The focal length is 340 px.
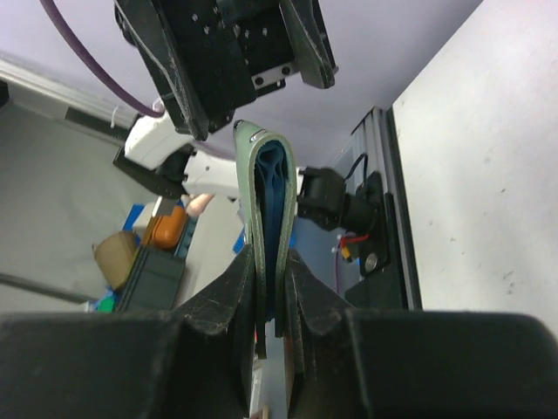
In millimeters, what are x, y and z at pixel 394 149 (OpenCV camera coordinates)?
(214, -107, 625)

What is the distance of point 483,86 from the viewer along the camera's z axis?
1.520 feet

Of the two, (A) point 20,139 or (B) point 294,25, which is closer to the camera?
(B) point 294,25

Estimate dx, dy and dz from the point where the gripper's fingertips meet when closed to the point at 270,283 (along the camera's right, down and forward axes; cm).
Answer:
(0.1, 0.7, -3.3)

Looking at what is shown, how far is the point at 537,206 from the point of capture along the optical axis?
0.335 m

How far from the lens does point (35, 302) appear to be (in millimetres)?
2148

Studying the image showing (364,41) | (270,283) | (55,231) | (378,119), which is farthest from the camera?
(55,231)

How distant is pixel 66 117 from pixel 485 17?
97.3cm

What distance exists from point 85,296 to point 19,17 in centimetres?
199.1

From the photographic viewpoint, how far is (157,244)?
2451 millimetres

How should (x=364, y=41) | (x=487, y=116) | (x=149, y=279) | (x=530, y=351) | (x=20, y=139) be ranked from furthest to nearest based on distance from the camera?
(x=20, y=139)
(x=149, y=279)
(x=364, y=41)
(x=487, y=116)
(x=530, y=351)

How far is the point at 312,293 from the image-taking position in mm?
89

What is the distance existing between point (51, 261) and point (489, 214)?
2630 mm

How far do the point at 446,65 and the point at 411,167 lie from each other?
0.179 meters

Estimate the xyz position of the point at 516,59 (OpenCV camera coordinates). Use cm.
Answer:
(29.9, -18.5, 42.4)

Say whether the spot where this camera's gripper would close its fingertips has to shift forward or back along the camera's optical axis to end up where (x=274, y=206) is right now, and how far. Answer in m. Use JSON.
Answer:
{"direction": "back", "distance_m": 0.034}

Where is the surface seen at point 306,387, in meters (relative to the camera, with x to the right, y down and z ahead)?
(0.005, 0.031, 0.058)

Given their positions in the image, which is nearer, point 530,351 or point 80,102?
point 530,351

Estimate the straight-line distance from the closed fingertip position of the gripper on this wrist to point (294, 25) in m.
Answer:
0.124

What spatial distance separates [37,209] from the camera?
2.428m

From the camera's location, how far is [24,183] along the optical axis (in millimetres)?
2475

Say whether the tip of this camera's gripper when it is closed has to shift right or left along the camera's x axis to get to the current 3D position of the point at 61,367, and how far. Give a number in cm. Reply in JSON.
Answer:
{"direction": "left", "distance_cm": 1.6}

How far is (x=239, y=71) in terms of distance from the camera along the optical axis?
228mm

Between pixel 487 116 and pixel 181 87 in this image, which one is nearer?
pixel 181 87

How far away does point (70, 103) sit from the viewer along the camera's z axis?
2.741 ft

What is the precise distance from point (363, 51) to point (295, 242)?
1.616 ft

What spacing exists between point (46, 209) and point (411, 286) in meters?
2.711
